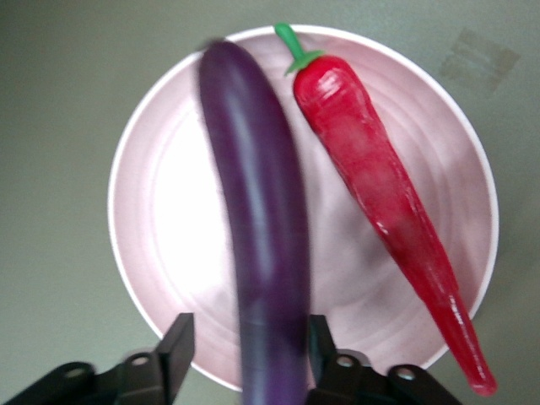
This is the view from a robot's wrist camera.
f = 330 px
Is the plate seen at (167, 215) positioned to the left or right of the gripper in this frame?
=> That's left.
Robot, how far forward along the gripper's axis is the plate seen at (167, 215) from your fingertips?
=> 0.038 m more.
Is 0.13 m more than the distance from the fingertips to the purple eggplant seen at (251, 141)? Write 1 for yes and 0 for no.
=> 1
